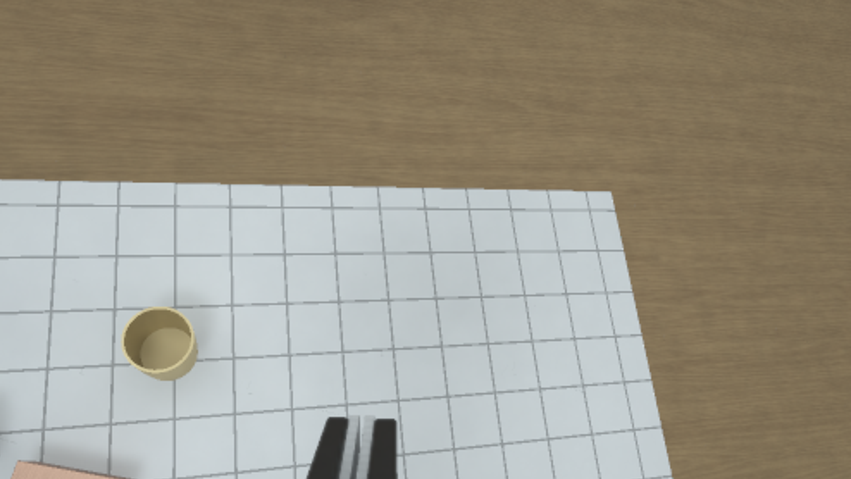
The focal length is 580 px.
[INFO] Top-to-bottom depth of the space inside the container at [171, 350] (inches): 2
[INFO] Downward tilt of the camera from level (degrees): 63
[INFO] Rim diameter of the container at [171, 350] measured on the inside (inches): 2
